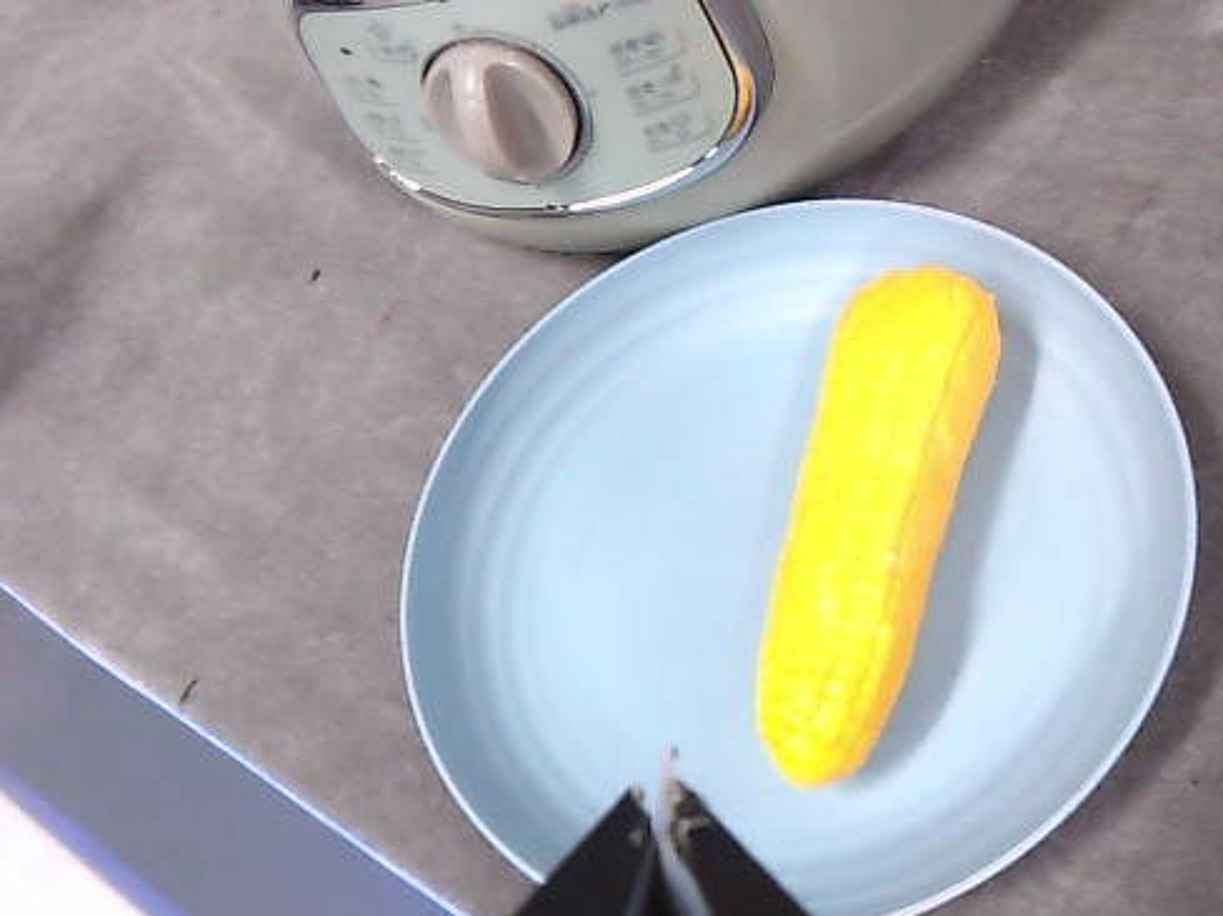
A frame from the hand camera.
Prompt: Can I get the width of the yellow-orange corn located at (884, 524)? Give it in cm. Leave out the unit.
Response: 3.7

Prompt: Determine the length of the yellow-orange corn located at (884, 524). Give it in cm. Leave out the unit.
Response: 12.9

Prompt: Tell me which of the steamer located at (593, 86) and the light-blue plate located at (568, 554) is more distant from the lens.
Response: light-blue plate

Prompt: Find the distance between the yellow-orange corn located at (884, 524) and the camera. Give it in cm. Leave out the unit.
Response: 25.5

